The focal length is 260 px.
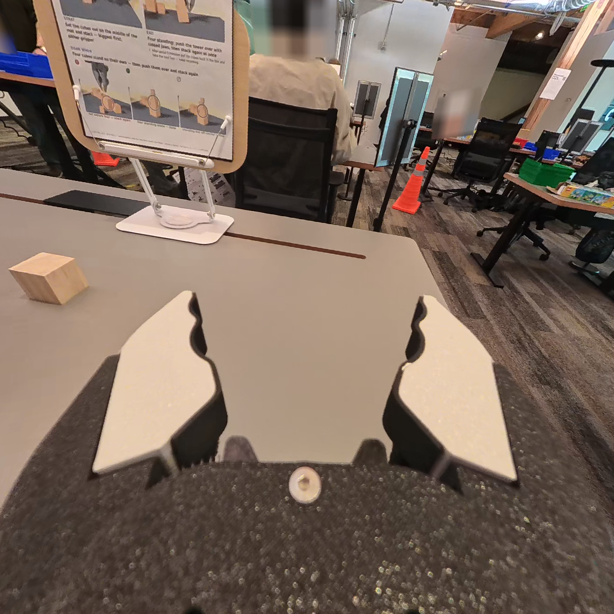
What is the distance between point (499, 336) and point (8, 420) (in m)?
2.052

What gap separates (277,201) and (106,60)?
0.943 m

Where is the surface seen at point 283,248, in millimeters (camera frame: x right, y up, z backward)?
(-54, 135, -596)

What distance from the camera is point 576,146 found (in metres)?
2.933

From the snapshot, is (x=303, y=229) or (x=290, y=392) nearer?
(x=290, y=392)

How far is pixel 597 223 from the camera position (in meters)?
1.655

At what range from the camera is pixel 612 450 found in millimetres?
1139

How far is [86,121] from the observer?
478 millimetres

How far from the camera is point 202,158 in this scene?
486 mm

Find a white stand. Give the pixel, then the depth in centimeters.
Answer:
(172, 226), 59.2 centimeters

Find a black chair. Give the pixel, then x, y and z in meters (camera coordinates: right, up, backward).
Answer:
[289,159], at (-0.084, 0.694, -1.214)

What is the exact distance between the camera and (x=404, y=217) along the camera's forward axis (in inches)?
121.76

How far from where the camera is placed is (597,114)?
15.019 ft

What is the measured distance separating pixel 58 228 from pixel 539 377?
206.5 cm

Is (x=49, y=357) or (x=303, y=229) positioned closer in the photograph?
(x=49, y=357)

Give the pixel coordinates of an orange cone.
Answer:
(412, 186)

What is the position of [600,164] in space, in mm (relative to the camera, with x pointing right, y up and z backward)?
(3351, 1632, -2945)

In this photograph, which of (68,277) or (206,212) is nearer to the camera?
(68,277)

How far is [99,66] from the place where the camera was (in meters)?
0.437

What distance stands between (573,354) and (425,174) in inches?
176.31
